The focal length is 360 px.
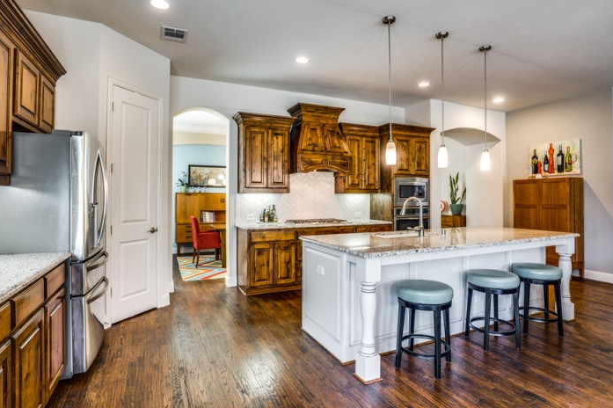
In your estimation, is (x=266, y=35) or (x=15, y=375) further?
(x=266, y=35)

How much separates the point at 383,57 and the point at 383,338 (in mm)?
3133

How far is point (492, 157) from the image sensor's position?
23.2 ft

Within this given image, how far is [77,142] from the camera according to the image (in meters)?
2.57

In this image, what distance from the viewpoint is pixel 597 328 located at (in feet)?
11.6

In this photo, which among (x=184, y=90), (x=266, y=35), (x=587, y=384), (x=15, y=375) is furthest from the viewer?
(x=184, y=90)

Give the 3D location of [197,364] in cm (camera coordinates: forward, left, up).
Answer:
(285, 85, -125)

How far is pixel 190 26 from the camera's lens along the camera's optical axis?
3.49 metres

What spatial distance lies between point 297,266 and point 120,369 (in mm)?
2620

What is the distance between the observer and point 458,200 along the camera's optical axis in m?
7.50

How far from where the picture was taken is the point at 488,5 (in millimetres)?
3030

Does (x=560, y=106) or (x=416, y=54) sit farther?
(x=560, y=106)

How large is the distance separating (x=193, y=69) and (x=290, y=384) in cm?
392

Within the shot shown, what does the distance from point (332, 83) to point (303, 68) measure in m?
0.77

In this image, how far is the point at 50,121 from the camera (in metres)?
3.15

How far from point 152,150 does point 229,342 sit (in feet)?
7.45

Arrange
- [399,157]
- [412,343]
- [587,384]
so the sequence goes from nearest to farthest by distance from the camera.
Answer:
[587,384]
[412,343]
[399,157]

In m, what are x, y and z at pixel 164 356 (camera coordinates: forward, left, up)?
(2.98, 1.16, -1.24)

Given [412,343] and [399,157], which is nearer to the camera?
[412,343]

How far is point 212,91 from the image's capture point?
512 centimetres

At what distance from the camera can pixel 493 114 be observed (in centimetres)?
680

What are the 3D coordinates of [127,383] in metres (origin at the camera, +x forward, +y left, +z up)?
(2.56, 1.25, -1.25)

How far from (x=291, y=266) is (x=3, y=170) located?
3.37 metres
